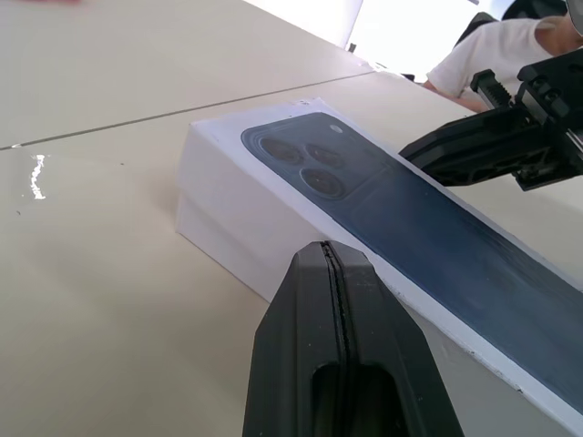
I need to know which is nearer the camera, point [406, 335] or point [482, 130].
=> point [406, 335]
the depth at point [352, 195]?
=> 0.126 m
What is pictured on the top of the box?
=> The back of a dark smartphone
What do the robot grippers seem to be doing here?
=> Handling a phone box on a table
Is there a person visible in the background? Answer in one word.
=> Yes
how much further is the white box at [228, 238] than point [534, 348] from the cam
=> 0.026 m
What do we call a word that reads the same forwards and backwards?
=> A word that reads the same in both directions is called a palindrome.
